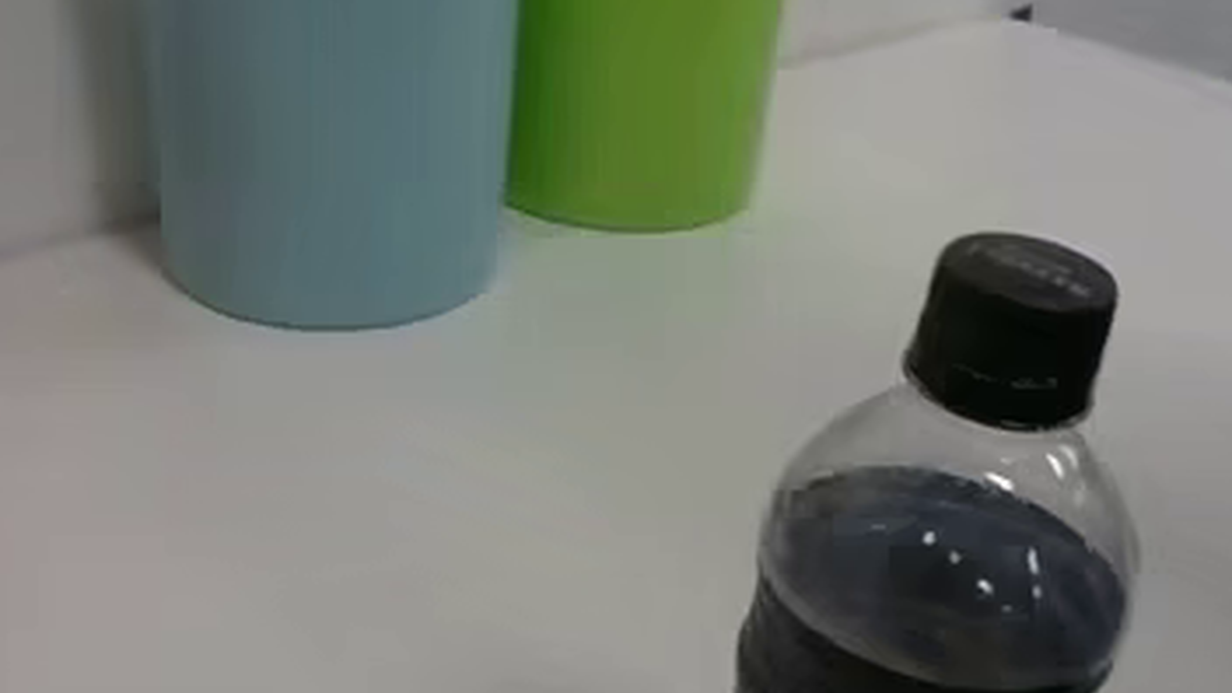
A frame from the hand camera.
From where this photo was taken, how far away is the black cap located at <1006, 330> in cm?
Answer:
22.0 cm
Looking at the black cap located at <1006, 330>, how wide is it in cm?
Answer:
2.9 cm
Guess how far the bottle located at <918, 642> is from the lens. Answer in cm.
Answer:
23.6 cm
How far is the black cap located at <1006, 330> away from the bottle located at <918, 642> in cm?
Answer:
5.6 cm
